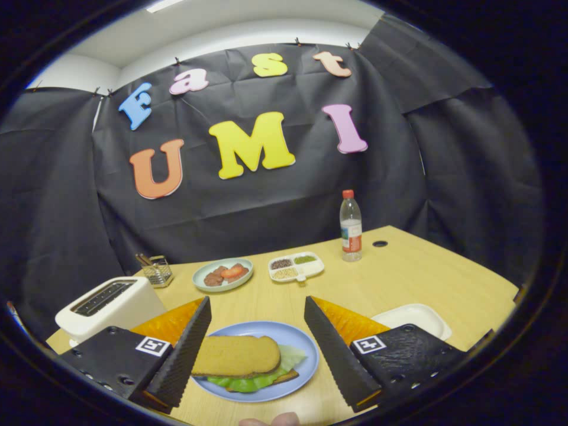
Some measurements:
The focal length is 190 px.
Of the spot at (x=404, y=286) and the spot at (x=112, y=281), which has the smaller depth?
The spot at (x=112, y=281) sits closer.
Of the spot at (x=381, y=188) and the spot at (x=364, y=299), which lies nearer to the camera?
The spot at (x=364, y=299) is nearer.
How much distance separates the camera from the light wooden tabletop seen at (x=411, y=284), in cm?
Roughly 34.8 cm from the viewpoint.
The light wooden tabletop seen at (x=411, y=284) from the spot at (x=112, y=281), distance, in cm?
About 65.4 cm, straight-line.
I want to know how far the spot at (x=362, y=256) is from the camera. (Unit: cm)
Its depth is about 56.3 cm.
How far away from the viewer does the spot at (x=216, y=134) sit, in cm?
It's 79.9 cm away.
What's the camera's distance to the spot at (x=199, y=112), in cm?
Roughly 76.8 cm.
